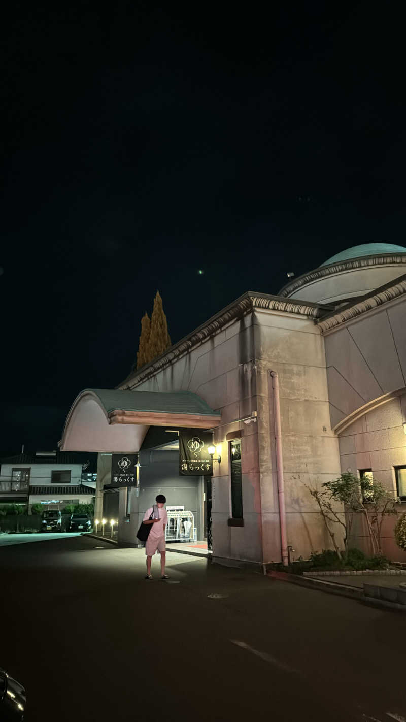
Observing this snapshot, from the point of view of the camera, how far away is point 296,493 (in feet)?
42.9

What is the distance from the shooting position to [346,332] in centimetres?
1418

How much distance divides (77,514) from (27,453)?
2865 centimetres

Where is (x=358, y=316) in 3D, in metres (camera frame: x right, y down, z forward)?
(4.19, -1.21, 13.82)

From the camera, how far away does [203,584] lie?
425 inches

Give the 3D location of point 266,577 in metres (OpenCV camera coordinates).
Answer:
(1.45, 4.96, 11.77)

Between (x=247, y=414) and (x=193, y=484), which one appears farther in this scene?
(x=193, y=484)

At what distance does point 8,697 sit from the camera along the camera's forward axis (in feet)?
9.54

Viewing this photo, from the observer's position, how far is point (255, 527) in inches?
499

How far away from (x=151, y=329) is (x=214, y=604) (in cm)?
4093

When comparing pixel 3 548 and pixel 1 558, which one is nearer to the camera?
pixel 1 558

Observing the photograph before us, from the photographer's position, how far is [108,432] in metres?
19.8

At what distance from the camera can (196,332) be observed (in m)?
16.9

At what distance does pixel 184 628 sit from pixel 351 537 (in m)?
7.60

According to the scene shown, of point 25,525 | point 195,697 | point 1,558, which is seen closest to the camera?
point 195,697

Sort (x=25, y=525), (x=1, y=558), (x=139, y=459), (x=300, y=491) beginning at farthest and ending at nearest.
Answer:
1. (x=25, y=525)
2. (x=139, y=459)
3. (x=1, y=558)
4. (x=300, y=491)

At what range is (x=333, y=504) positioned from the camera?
13.6 metres

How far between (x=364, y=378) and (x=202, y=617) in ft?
25.6

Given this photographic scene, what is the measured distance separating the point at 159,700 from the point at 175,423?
10.1 metres

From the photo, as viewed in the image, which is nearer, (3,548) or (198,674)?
(198,674)

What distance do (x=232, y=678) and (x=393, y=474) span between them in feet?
27.9

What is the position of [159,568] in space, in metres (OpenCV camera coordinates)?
(-1.15, 5.45, 13.45)

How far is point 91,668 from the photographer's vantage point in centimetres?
537
